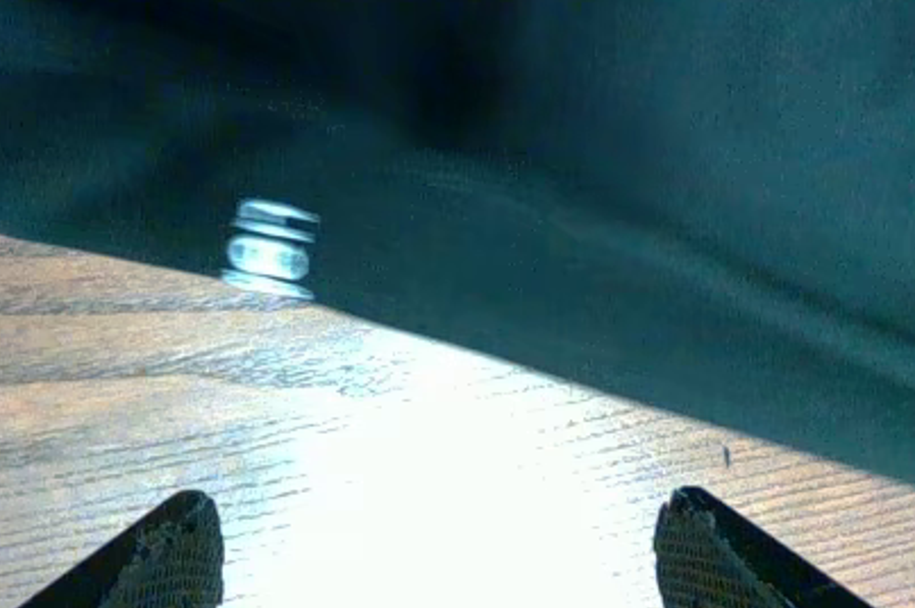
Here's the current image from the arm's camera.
Query: Ignoring left-right and up-down, how far ahead of the fingers along the approach axis is the small white logo located at x=266, y=252? Use a full sentence.
Result: The small white logo located at x=266, y=252 lies ahead of the gripper tips, along the gripper axis, by 7.8 cm.
Query: Ignoring left-right and up-down, how far ahead of the fingers along the approach axis is the black fabric located at x=700, y=116? Use a full sentence.
Result: The black fabric located at x=700, y=116 lies ahead of the gripper tips, along the gripper axis, by 9.9 cm.
Query: sideways move needed to align with the black fabric located at x=700, y=116? Use a full sentence.
Result: The TCP must translate sideways to align with the black fabric located at x=700, y=116, by 6.1 cm to the right.
Query: how far is the small white logo located at x=266, y=252 off the gripper centerline, left or right? Use a full sentence.
Result: Seen from the wrist camera, the small white logo located at x=266, y=252 is offset from the fingertips by 3.8 cm to the left.
Query: Identify whether the end effector should move up or down in the wrist image to point at the black fabric located at x=700, y=116. Use a full sentence.
Result: Aiming the end effector at the black fabric located at x=700, y=116 requires, in the camera image, a move up.
Query: Looking at the wrist camera feed, what's the up/down separation between the small white logo located at x=266, y=252 and the gripper's pointing line? Use a full sentence.
Result: In the eye-in-hand camera, the up/down gap between the gripper's aim and the small white logo located at x=266, y=252 is 0.3 cm up.
